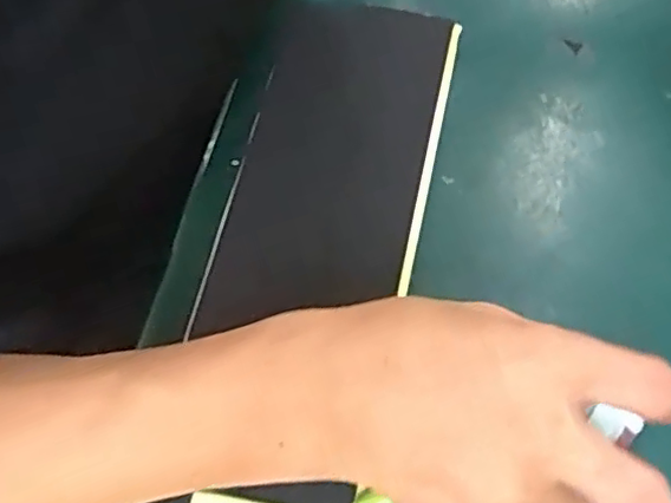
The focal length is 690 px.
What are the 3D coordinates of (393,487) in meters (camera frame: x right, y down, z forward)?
(0.025, 0.085, 0.279)

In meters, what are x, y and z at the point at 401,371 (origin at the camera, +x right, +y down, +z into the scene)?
(0.027, 0.043, 0.273)

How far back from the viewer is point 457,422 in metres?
0.262

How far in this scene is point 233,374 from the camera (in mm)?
286

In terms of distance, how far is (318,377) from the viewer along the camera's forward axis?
0.279 meters

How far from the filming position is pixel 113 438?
0.291m

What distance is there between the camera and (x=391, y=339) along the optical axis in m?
0.280

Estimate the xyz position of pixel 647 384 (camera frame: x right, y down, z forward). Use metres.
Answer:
(0.121, 0.050, 0.262)

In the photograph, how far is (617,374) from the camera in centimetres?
26.3

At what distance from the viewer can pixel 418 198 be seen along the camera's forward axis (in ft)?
1.258

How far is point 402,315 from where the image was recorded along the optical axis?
0.284 metres

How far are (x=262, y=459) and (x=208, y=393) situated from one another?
0.033m

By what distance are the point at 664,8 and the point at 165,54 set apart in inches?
11.91

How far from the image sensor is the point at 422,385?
269 millimetres
